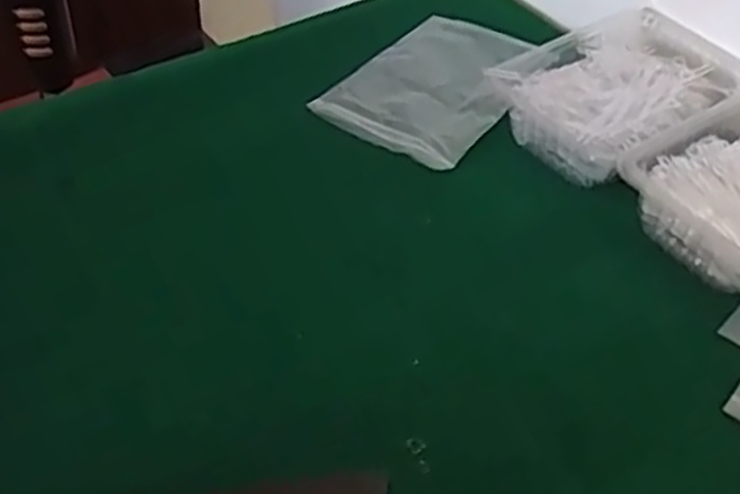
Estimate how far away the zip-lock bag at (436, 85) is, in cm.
67.0
